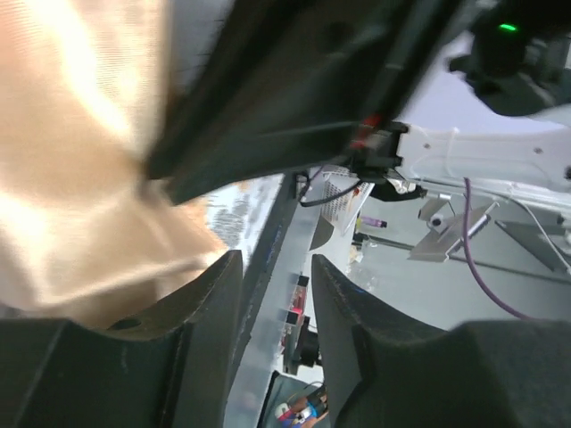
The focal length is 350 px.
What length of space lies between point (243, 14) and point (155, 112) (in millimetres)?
45

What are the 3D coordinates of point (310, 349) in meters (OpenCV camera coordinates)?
(0.104, 0.421, 1.113)

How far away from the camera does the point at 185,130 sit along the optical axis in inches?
5.13

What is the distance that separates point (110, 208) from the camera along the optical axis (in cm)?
11.4

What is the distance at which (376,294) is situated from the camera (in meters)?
2.890

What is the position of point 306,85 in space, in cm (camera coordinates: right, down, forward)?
(0.9, -4.3, 11.3)

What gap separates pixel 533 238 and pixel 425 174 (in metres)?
0.572

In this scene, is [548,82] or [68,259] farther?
[548,82]

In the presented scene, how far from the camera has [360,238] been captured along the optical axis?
126.21 inches

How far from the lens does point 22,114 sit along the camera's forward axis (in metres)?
0.082

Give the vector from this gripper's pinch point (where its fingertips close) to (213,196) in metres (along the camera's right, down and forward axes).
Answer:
(-0.039, -0.031, 0.071)

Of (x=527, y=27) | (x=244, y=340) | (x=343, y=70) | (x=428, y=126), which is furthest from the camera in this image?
(x=428, y=126)

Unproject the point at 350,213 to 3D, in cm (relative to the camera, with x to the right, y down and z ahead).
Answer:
(24.6, -1.3, 120.1)

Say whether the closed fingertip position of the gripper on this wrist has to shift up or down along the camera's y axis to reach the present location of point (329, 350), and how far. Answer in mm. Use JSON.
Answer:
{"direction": "down", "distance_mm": 19}

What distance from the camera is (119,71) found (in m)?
0.104

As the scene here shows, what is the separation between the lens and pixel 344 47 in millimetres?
103

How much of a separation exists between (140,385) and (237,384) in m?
0.418

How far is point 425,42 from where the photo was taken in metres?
0.121

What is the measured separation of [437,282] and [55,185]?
3.172m

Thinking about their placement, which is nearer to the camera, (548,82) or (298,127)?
(298,127)

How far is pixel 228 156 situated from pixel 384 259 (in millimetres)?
3113

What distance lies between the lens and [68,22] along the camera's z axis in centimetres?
8.6

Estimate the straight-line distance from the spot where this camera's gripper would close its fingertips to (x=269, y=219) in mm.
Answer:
253

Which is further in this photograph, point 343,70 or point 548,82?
point 548,82

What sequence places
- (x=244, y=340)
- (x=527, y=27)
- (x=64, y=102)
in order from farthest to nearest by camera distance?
1. (x=244, y=340)
2. (x=527, y=27)
3. (x=64, y=102)

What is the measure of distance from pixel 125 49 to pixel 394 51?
0.277ft

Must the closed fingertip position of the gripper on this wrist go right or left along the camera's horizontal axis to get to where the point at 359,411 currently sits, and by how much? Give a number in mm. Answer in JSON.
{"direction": "right", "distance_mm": 18}
